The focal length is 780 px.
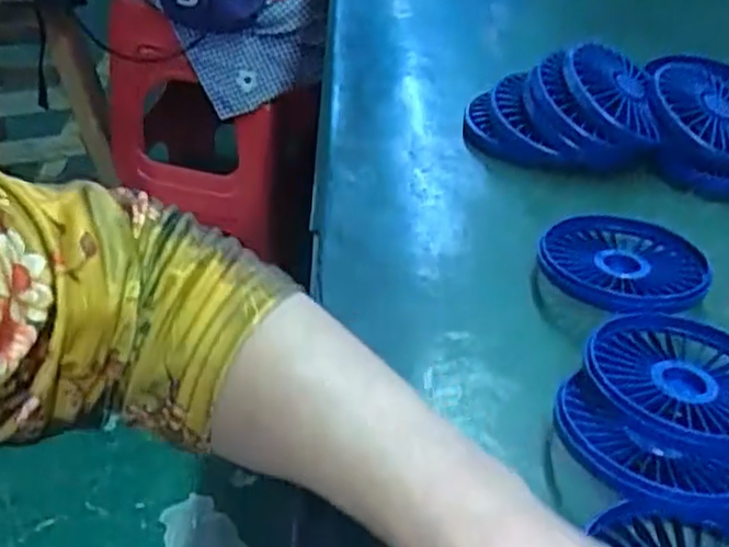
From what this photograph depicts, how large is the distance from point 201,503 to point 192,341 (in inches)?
35.39

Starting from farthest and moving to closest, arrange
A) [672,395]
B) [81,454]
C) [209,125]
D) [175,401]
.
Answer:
[209,125]
[81,454]
[672,395]
[175,401]

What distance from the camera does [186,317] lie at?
294mm

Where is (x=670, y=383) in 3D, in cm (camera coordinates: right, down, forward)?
(13.8, 4.9, 34.9)

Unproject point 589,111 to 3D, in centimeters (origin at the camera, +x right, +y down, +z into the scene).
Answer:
(14.8, -10.7, 51.2)

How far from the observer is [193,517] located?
1.11m

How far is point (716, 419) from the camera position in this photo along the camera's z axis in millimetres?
336

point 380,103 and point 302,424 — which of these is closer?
point 302,424

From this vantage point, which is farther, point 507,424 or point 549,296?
point 549,296

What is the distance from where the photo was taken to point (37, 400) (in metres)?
0.26

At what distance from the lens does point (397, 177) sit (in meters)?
0.50

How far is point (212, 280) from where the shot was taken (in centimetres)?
29.9

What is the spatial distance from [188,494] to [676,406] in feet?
2.99

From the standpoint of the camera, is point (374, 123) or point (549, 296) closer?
point (549, 296)

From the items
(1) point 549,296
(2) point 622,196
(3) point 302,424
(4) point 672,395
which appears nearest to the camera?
(3) point 302,424

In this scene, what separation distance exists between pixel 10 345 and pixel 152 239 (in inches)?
2.94

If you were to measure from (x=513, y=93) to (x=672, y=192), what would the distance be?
12.7cm

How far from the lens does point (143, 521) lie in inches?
43.26

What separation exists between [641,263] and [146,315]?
0.865 feet

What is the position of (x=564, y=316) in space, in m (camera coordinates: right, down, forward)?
(0.103, 0.022, 0.400)

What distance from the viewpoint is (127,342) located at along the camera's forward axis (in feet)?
0.95

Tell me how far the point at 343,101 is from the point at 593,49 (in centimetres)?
17.5

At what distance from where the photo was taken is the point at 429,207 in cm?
48.2
